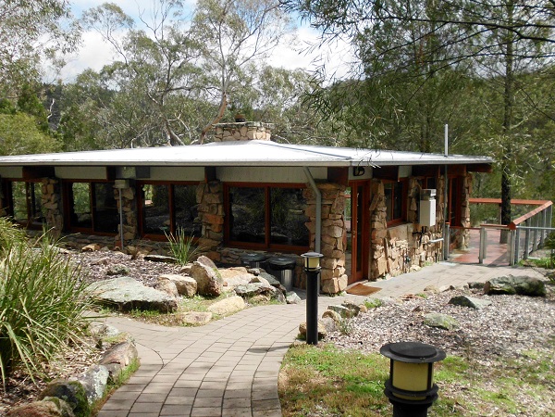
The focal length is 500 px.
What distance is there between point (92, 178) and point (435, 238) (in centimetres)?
838

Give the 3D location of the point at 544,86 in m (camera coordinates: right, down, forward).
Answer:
(3.30, -1.51, 5.97)

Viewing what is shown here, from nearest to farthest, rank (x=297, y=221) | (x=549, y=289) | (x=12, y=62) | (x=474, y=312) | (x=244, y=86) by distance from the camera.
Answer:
(x=474, y=312)
(x=549, y=289)
(x=297, y=221)
(x=12, y=62)
(x=244, y=86)

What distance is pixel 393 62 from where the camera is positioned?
4720mm

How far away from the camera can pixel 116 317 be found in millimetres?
5930

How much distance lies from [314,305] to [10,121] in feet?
65.2

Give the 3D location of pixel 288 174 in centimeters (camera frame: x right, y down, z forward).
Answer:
(20, -62, 917)

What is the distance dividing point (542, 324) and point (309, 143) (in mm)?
19774

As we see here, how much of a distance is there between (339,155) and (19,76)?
53.1 feet

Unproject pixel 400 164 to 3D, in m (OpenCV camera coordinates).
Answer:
(2.21, -0.79, 8.83)

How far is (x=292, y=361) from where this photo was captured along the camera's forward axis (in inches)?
174

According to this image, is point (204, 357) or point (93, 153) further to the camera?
point (93, 153)

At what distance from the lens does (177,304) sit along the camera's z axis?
6.16 meters

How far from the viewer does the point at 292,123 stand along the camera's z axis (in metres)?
25.8

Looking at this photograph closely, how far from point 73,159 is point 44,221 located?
3.11 metres

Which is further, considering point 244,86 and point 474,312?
point 244,86

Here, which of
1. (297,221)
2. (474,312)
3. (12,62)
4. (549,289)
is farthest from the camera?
(12,62)

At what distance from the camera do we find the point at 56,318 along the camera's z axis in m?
4.08

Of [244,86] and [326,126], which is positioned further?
[244,86]

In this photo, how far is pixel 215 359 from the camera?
4568mm

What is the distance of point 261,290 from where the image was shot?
750cm

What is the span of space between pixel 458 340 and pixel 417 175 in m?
6.60

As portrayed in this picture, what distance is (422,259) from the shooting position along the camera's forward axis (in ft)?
38.0
